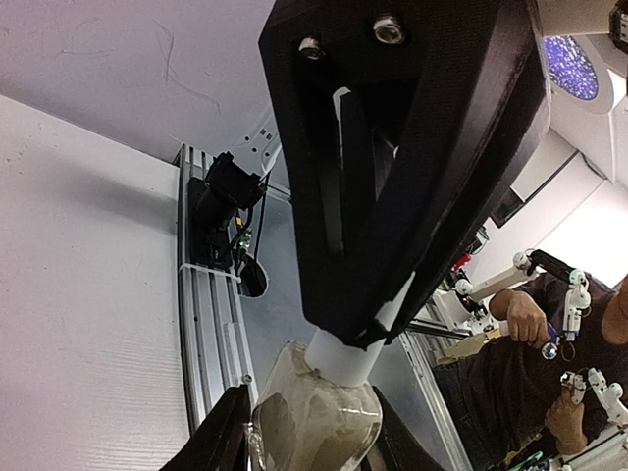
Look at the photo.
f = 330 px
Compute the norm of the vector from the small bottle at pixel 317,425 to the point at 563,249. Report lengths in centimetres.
485.7 cm

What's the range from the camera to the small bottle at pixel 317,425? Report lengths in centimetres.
6.3 cm

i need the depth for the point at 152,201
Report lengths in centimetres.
51.5 cm

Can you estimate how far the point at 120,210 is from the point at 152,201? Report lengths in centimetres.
7.1 cm

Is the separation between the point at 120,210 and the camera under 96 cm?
Yes

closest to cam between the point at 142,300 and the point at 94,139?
The point at 142,300

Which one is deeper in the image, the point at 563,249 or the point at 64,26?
The point at 563,249

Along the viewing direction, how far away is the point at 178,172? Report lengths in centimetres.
61.2 cm

